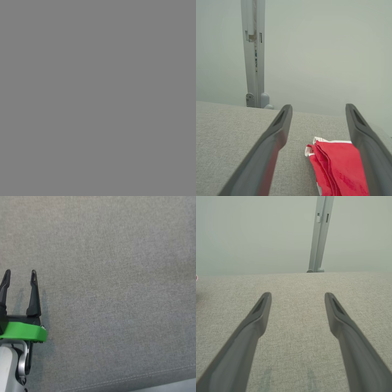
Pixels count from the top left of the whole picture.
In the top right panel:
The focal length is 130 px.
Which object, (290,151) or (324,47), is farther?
(324,47)

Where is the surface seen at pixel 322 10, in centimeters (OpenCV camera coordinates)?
(7.5, -23.2, 34.2)

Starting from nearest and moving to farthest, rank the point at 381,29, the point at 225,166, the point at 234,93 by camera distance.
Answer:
the point at 225,166 → the point at 381,29 → the point at 234,93

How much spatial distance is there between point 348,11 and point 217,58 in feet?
1.344

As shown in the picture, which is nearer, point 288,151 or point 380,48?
point 288,151

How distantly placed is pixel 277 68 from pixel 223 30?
17.9 cm

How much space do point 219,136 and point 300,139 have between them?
15.3 cm

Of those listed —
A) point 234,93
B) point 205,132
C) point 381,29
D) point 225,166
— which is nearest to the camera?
point 225,166

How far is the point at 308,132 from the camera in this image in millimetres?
301

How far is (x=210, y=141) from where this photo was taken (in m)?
0.254

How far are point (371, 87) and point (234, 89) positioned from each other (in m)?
0.486

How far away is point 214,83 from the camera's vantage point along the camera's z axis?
0.499m

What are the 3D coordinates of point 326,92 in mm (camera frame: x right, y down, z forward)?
(116, -18, 461)

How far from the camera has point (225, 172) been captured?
0.211 metres

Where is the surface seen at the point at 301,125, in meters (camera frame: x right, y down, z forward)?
(0.018, 0.066, 0.319)

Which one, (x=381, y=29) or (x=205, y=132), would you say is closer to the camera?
(x=205, y=132)

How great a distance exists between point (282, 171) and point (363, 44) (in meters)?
0.390

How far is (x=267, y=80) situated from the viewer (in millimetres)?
467

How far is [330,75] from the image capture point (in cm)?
42.9

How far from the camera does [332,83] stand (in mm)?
442

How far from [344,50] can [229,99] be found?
445 mm

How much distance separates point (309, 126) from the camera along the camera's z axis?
0.320 meters

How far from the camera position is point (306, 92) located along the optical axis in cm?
46.9
